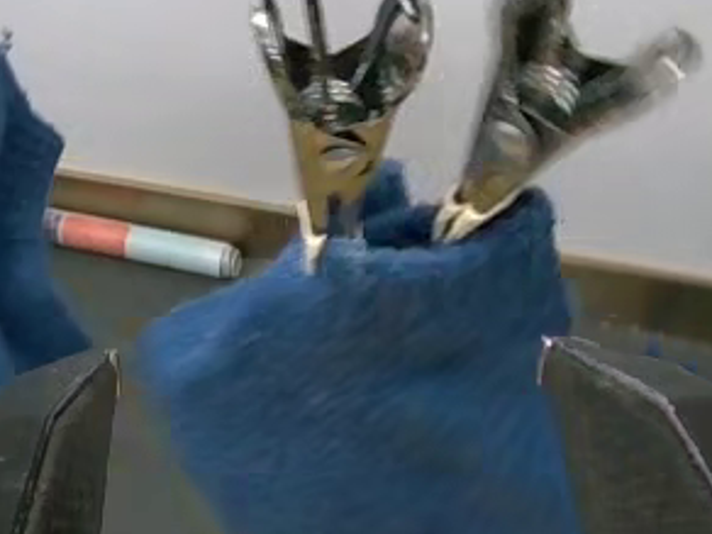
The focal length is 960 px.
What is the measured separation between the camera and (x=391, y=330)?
182mm

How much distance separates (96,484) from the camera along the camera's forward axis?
3.38 inches

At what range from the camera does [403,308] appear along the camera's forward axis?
17.9 cm

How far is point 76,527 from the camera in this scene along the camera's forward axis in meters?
0.078

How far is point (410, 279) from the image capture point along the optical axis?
175 millimetres

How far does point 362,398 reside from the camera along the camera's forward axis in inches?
7.62

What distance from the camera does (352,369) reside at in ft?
0.621

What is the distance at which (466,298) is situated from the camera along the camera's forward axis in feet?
0.586
